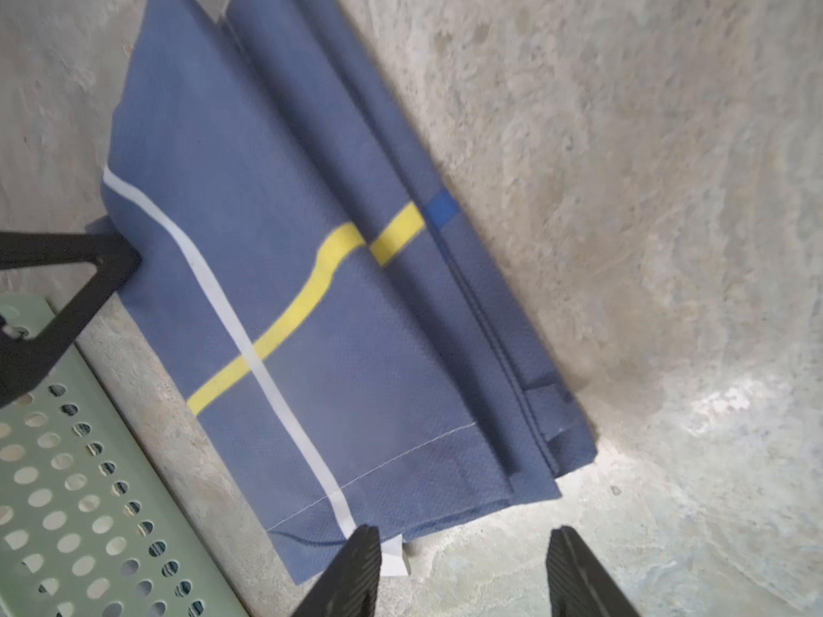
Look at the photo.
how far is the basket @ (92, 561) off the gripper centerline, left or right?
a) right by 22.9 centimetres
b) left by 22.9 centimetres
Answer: b)
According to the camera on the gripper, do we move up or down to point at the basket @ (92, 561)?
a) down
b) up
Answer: a)
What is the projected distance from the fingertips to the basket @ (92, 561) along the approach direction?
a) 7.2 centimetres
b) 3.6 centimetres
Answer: a)
